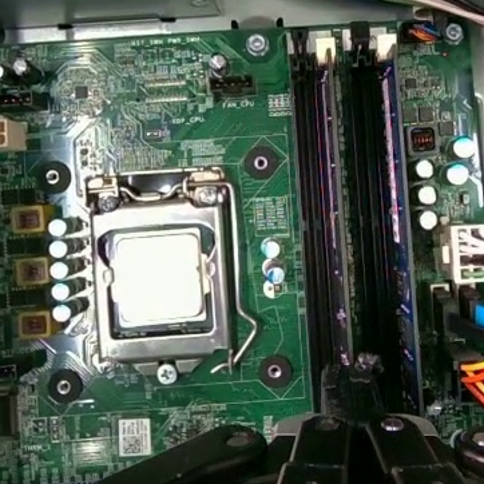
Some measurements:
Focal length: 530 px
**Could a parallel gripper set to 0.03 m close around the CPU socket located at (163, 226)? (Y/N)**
N.

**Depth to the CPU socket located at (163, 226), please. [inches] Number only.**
7.3

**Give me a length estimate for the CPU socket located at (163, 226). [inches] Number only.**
2.8

